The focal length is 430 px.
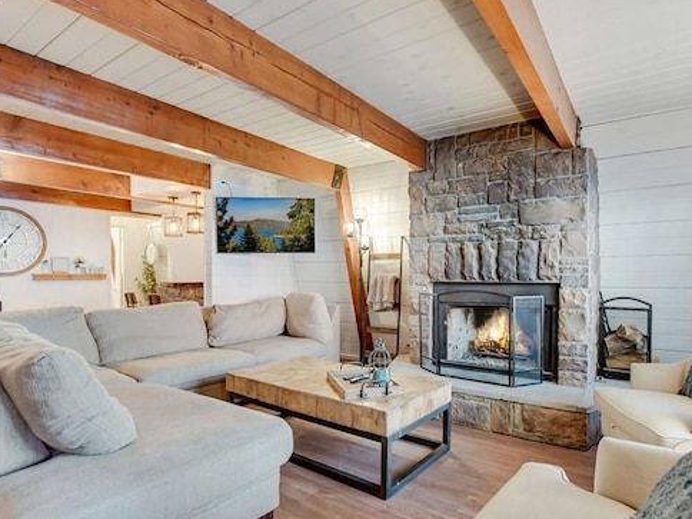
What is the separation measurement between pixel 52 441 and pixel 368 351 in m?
3.83

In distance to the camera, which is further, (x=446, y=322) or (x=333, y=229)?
(x=333, y=229)

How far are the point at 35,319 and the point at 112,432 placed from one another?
2033mm

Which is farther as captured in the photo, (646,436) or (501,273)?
(501,273)

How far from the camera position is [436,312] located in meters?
3.86

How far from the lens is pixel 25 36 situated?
2.44 metres

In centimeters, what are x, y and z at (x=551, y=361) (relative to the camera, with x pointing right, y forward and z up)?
(166, 331, -82)

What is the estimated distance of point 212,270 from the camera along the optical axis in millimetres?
5150

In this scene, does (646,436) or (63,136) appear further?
(63,136)

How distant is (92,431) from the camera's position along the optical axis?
5.02ft

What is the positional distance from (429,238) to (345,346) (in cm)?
212

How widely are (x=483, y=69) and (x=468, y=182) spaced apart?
1256mm

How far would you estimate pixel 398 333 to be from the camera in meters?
4.59

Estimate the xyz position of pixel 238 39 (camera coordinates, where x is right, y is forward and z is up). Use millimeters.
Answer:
(-536, 2228, 1105)

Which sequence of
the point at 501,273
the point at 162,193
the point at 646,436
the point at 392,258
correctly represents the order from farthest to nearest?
the point at 162,193 → the point at 392,258 → the point at 501,273 → the point at 646,436

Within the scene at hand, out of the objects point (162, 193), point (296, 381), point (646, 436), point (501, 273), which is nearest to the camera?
point (646, 436)

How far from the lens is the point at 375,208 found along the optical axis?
16.2 ft

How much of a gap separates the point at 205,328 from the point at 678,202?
4073mm

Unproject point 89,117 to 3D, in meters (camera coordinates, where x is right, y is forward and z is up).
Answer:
(-1.65, 2.90, 0.91)

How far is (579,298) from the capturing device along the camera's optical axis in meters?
3.14

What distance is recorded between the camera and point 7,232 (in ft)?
19.4

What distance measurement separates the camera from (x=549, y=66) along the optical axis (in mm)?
2328

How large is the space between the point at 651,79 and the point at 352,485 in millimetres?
3044
